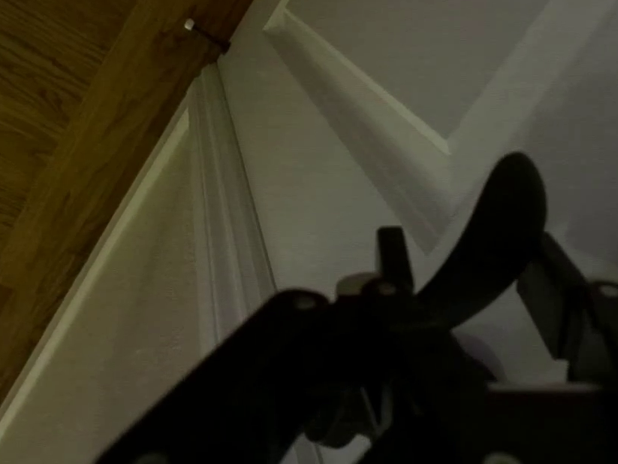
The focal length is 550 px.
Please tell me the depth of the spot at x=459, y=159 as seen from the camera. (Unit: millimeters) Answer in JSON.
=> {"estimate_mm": 275}
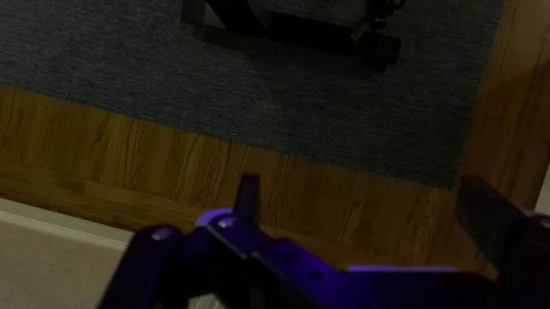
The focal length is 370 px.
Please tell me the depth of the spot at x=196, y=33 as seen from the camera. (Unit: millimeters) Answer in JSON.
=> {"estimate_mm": 1203}
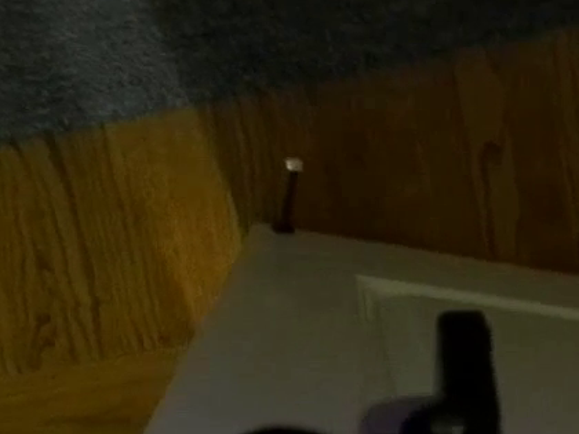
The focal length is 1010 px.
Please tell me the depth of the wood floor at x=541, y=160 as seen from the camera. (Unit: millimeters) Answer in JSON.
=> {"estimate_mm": 1110}
